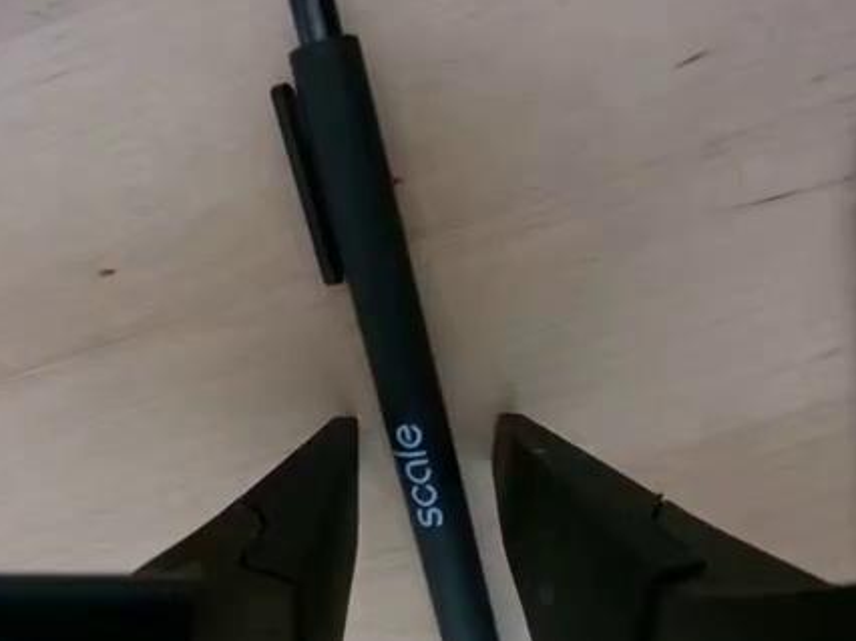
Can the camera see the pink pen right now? no
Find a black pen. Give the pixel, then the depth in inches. 376,306, 3.8 inches
